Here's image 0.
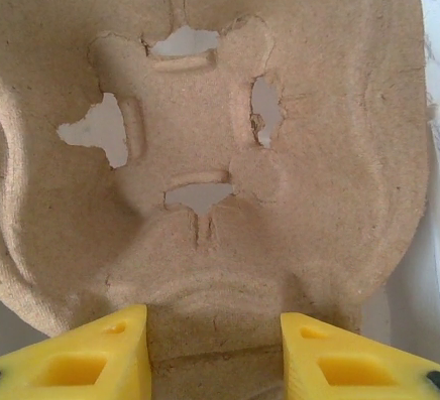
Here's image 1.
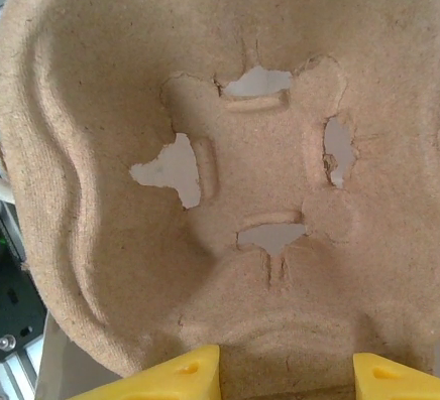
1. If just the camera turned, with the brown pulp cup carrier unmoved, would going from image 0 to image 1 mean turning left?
yes
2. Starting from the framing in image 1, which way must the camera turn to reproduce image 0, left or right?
right
